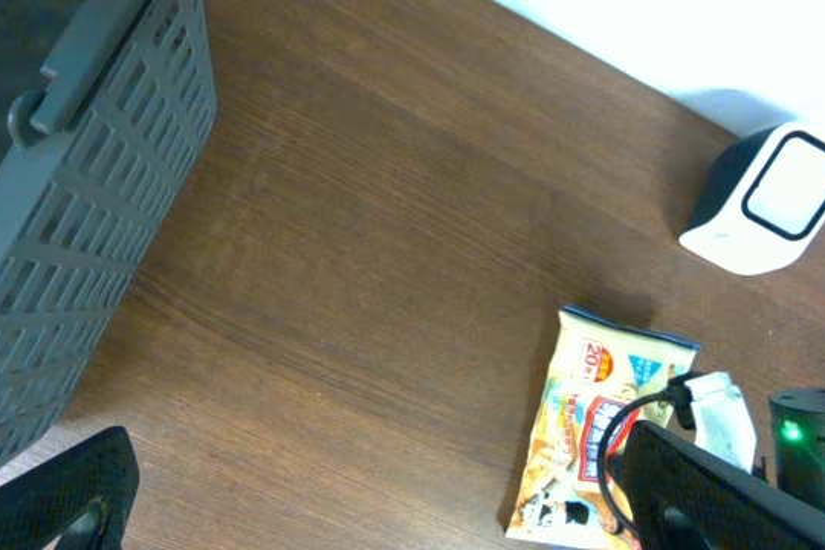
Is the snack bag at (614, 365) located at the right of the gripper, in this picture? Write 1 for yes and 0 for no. 1
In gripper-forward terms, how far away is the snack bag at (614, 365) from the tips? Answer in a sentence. For the fingertips to be even with the snack bag at (614, 365), the arm must advance 30.1 cm.
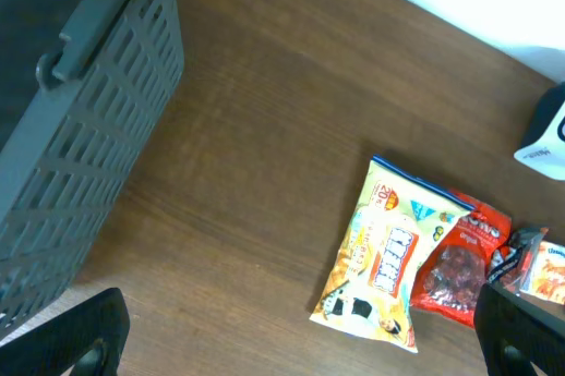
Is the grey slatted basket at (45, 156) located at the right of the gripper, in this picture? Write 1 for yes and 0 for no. 0
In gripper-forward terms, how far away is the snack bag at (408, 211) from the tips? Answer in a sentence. For the fingertips to be even with the snack bag at (408, 211), the arm must advance 30.2 cm.
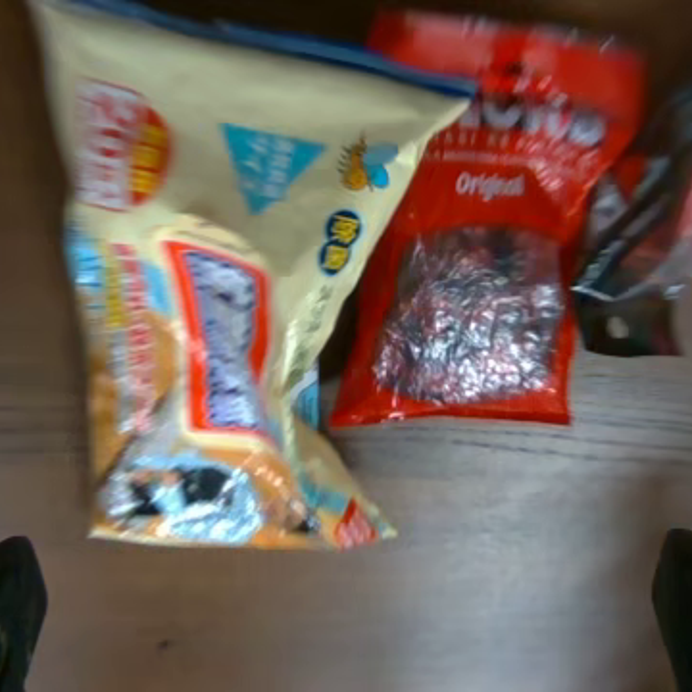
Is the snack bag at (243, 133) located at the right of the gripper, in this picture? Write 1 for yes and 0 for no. 0
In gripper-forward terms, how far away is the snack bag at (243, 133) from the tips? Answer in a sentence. For the fingertips to be even with the snack bag at (243, 133), the arm must advance 13.4 cm.
